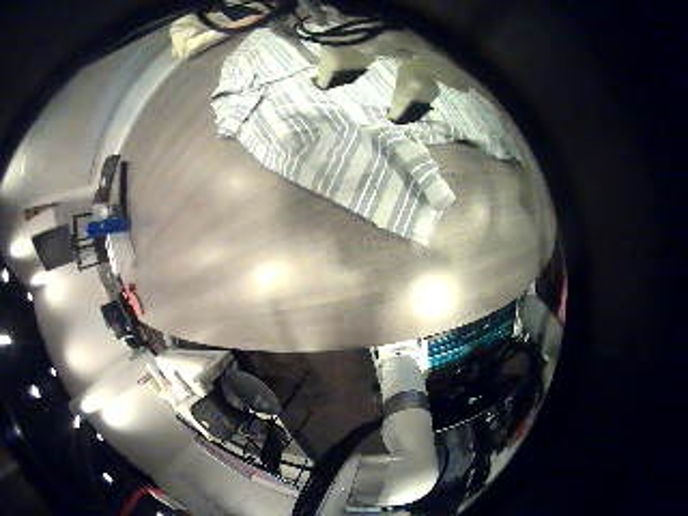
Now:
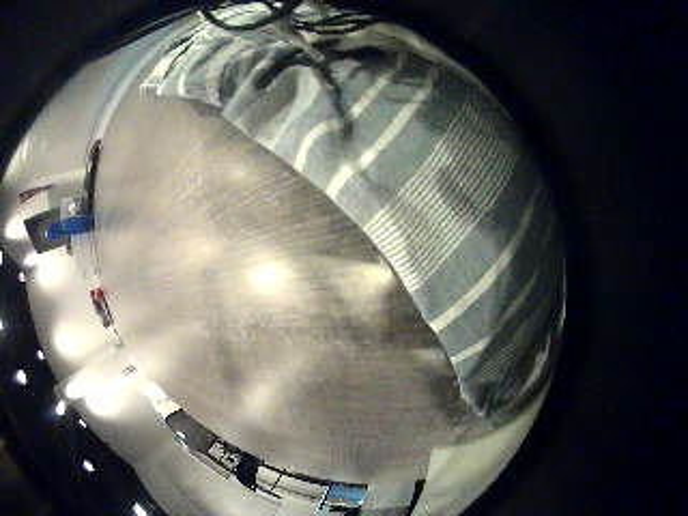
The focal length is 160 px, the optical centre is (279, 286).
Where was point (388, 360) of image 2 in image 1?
[334, 218]
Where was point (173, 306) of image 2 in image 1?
[258, 231]
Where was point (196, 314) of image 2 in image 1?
[273, 228]
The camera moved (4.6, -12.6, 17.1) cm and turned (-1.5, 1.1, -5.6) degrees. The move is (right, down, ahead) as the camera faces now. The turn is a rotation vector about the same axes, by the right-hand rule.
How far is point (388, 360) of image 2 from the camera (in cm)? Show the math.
Same point in image 1: (334, 218)
Lens distortion: too large to triangulate
Estimated depth ≈ 5.0 cm
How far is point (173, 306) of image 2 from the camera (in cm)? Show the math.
Same point in image 1: (258, 231)
Lens distortion: too large to triangulate
Estimated depth ≈ 10.9 cm
